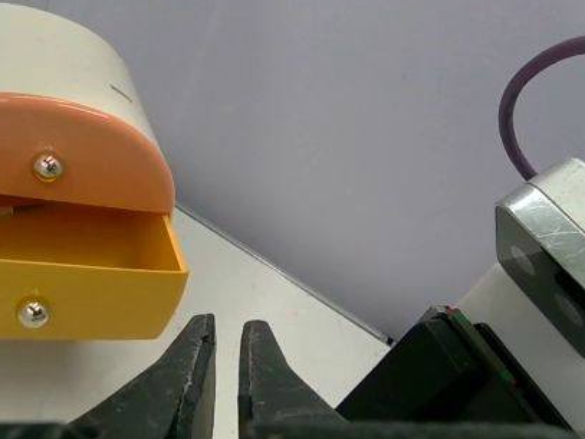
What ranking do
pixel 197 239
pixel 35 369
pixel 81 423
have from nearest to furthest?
pixel 81 423
pixel 35 369
pixel 197 239

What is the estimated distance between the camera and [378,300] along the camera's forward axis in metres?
0.806

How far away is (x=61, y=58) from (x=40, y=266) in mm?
171

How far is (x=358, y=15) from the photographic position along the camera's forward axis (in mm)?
675

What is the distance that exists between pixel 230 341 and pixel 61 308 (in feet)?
0.898

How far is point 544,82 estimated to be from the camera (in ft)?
2.063

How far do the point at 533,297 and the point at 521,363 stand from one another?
2.2 centimetres

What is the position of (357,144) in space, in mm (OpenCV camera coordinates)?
(81, -93, 734)

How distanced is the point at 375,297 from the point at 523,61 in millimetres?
352

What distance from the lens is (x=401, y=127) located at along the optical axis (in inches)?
27.78

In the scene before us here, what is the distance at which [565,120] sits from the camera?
636 millimetres

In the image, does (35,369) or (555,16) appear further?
(555,16)

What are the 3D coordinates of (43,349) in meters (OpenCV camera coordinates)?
(-0.238, 0.123, 0.515)

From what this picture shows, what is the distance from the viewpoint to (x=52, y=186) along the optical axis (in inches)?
16.21

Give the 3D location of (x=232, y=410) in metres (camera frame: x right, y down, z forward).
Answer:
(-0.062, 0.195, 0.560)

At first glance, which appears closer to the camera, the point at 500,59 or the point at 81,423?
the point at 81,423

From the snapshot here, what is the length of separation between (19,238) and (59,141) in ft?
0.421

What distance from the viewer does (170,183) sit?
1.499 ft

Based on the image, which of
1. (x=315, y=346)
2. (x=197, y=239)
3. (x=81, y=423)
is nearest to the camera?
(x=81, y=423)

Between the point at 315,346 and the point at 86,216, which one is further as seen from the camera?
the point at 315,346

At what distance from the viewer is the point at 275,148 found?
77.3cm

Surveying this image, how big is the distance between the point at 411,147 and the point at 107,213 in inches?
14.81

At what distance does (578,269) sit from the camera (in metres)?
0.137
